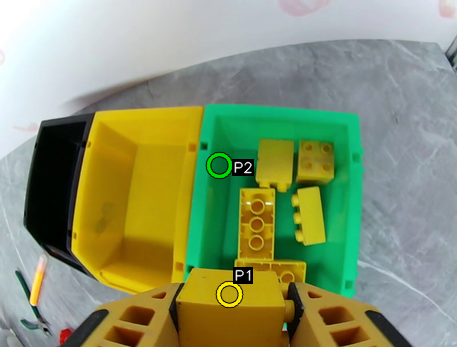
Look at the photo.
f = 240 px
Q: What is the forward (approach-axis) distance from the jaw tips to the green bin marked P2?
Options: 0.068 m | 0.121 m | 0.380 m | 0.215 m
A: 0.121 m
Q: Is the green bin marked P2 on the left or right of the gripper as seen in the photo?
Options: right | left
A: left
